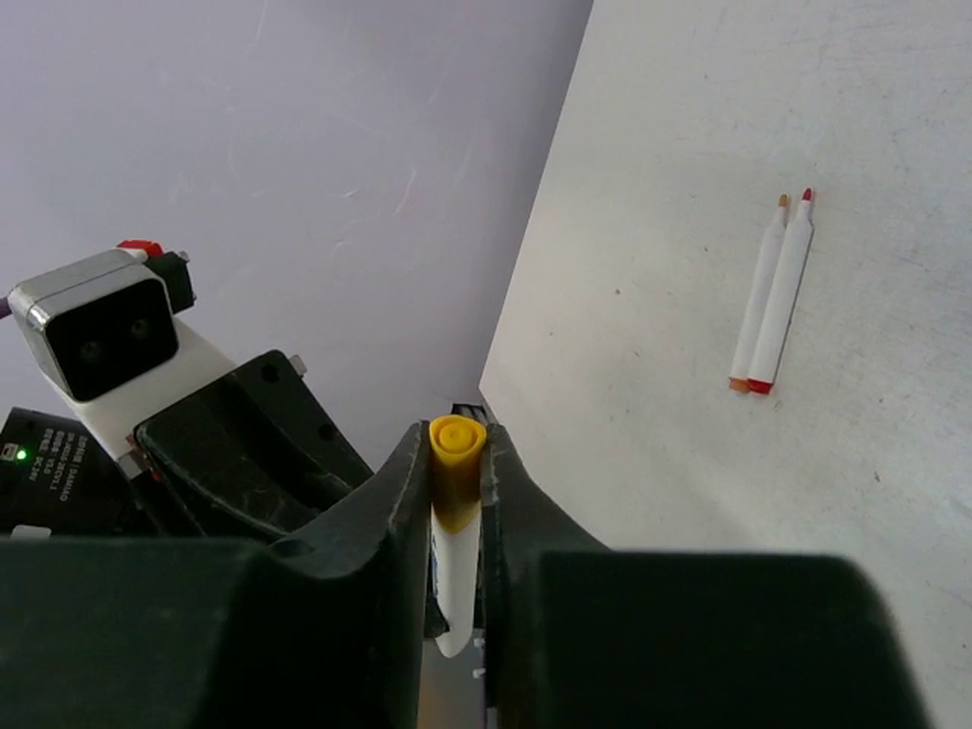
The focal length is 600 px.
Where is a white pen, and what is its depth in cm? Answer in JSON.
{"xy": [770, 243], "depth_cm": 32.9}
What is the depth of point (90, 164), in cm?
61.2
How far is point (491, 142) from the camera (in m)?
0.70
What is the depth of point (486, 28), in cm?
65.4
